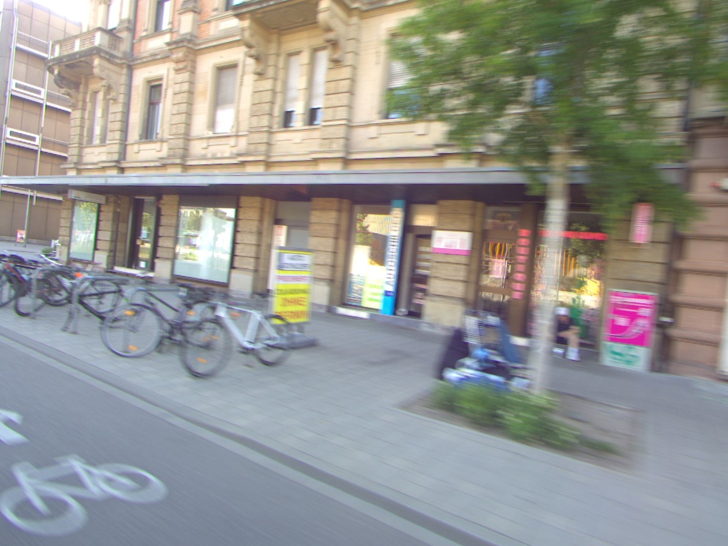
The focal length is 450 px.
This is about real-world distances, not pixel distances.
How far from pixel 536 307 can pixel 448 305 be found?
78.4 inches

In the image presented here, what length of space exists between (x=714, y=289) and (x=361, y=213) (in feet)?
31.6

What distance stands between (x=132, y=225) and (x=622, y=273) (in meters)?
17.5

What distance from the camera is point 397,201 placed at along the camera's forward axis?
1168 centimetres

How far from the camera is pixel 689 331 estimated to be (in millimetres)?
7812

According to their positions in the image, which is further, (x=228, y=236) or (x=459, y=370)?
(x=228, y=236)

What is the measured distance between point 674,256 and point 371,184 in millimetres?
6248

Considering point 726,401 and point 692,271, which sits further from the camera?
point 692,271

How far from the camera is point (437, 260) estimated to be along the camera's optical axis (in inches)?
423

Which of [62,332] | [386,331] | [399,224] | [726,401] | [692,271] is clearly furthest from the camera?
[399,224]

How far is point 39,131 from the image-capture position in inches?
1727

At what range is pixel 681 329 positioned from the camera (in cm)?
792

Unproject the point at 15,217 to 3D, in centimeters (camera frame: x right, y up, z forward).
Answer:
(-3153, 482, 4310)

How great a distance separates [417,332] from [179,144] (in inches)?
454

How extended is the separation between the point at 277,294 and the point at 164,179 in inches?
344

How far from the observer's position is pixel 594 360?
868cm

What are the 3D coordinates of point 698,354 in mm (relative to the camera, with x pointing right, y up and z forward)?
(6110, -1432, 7790)

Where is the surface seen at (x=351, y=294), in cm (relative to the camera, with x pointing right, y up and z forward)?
(-33, -59, 1283)

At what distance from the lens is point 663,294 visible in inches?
322

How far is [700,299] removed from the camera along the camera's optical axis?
775cm

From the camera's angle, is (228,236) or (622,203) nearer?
(622,203)

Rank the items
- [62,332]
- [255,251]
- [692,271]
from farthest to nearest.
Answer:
[255,251] → [692,271] → [62,332]

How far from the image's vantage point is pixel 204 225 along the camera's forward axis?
15606 mm
